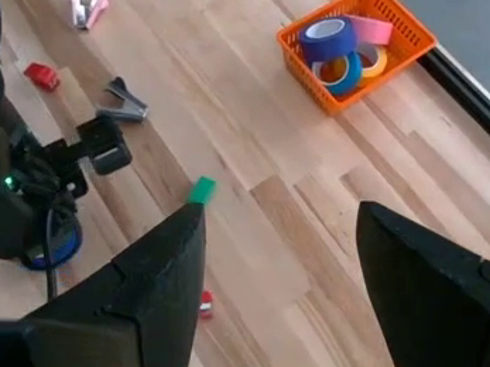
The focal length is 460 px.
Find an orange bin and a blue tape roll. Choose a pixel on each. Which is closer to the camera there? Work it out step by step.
Orange bin: pixel (369, 2), depth ≈ 56.4 cm
Blue tape roll: pixel (328, 40), depth ≈ 48.6 cm
Compare the depths: 48.6 < 56.4
Closer: blue tape roll
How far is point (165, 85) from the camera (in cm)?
54.2
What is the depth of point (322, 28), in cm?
52.0
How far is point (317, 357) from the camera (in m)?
0.43
